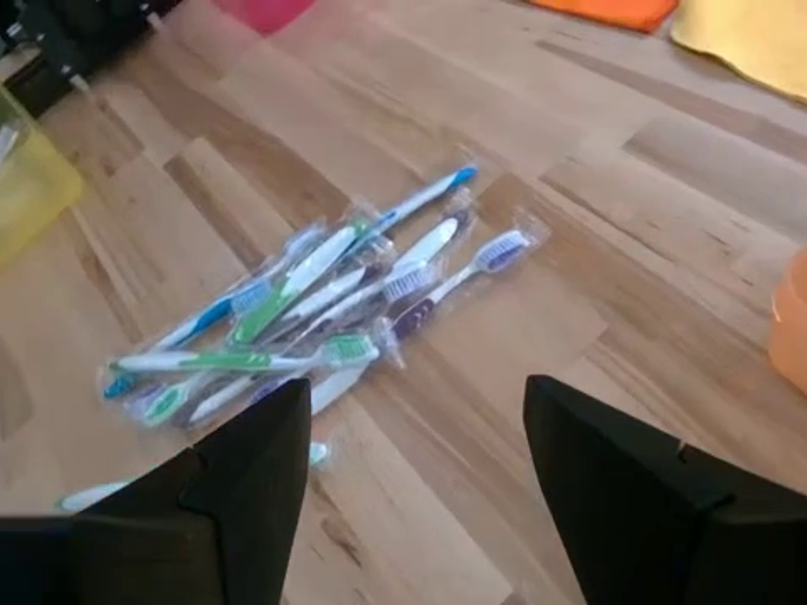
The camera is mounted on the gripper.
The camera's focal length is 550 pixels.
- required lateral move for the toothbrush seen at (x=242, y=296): left
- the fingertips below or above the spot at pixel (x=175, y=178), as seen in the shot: below
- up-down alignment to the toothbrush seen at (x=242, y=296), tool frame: 0.068 m down
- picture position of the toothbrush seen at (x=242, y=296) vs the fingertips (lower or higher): higher
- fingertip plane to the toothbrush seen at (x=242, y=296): 0.244 m
